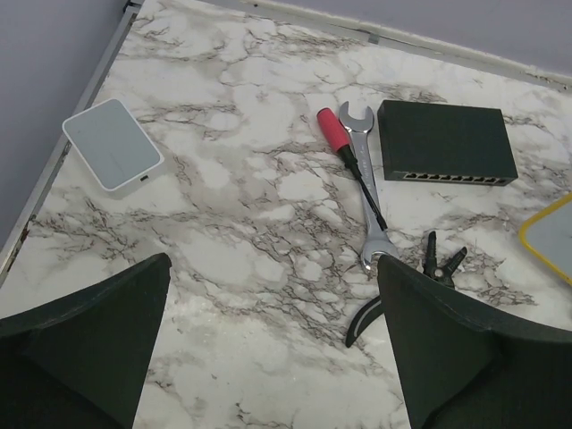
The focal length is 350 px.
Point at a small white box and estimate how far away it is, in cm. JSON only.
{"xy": [113, 143], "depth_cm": 37.7}
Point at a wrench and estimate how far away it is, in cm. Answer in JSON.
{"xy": [365, 179], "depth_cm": 41.1}
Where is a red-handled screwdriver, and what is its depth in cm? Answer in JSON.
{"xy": [338, 136], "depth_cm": 41.4}
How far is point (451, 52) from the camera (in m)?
0.512
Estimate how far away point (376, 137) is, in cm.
44.2
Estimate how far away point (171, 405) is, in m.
0.315
